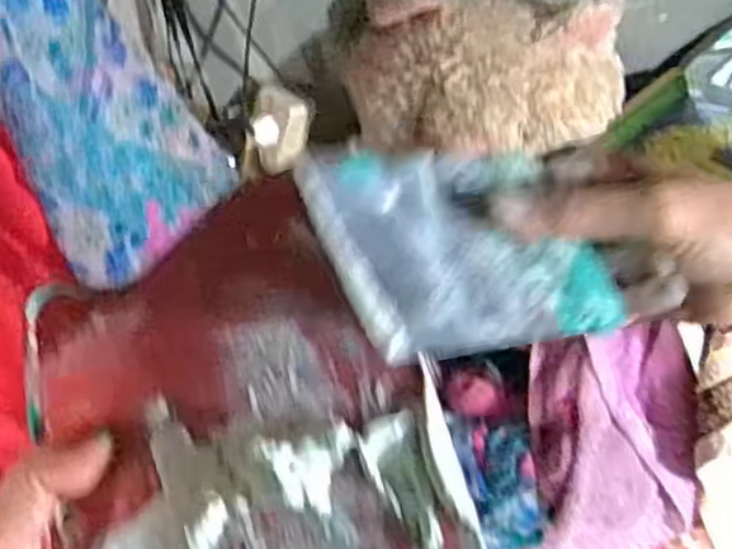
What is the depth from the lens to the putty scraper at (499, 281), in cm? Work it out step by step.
Opposite edges: (367, 336), (681, 284)
True size across the view ≈ 11.0 cm
Size in pixels = √((681 - 367)² + (336 - 284)²) = 318 px
Focal length ≈ 920 px
Depth = focal length × true size / size in pixels = 920 × 11.0 / 318 = 31.8 cm
